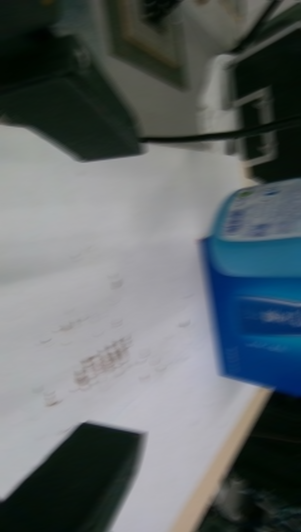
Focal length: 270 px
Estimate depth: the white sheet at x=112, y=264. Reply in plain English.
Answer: Roughly 12.0 inches.
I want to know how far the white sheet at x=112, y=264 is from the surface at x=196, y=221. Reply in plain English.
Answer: 7.5 inches
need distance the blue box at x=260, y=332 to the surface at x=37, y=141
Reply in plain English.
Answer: Approximately 15.1 inches.
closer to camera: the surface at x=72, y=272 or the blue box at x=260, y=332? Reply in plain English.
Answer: The surface at x=72, y=272, by the look of it.
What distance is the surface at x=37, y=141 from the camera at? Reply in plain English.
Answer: It's about 9.7 inches away.
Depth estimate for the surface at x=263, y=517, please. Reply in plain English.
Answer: 78.9 inches from the camera.
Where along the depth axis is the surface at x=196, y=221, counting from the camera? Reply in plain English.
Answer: Looks like 17.2 inches.
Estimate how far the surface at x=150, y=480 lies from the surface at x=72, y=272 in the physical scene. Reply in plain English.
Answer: Roughly 10.9 inches in a straight line.
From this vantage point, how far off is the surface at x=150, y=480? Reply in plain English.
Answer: Roughly 13.2 inches from the viewpoint.
